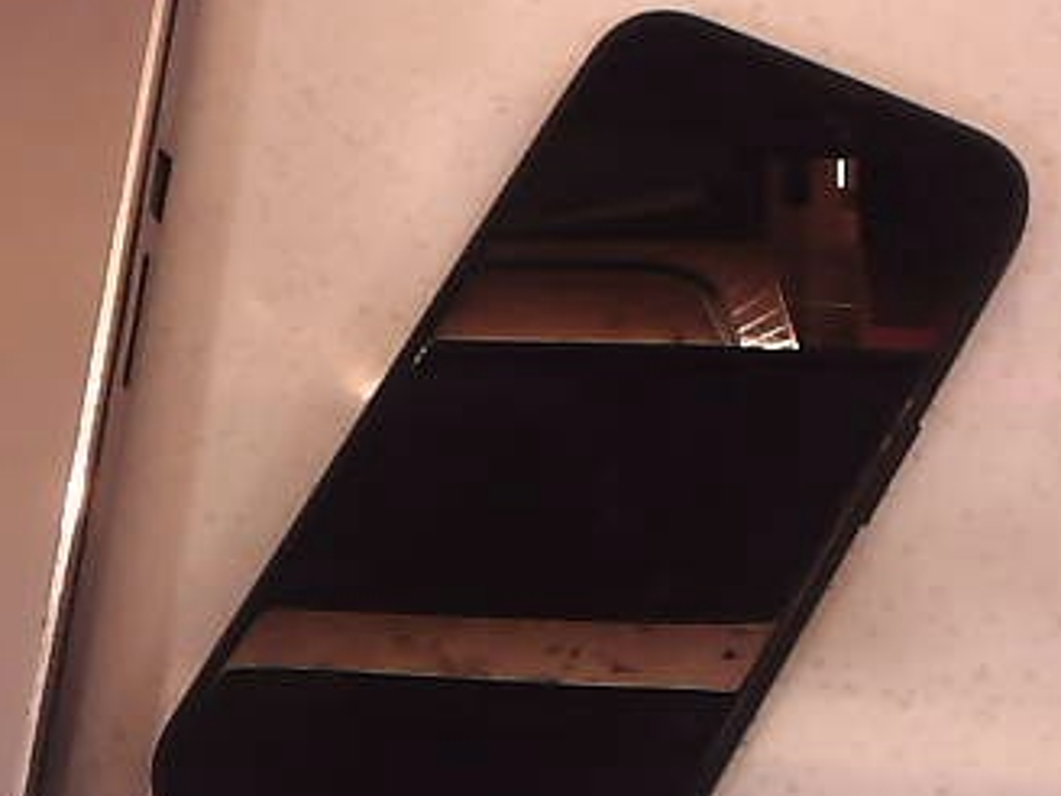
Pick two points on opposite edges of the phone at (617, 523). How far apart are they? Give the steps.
Real size ~ 7.9 cm
Edges: (385, 378), (797, 635)
Size in the image = sqrt((797 - 385)**2 + (635 - 378)**2) = 486 px
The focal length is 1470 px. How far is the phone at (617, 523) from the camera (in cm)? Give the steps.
Distance = focal length * real size / size in the image = 1470 * 7.9 / 486 = 23.9 cm
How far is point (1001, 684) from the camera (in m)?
0.220
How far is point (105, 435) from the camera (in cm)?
24.7
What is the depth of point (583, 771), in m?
0.219
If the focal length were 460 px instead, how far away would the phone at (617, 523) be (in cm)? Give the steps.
Distance = focal length * real size / size in the image = 460 * 7.9 / 486 = 7.5 cm
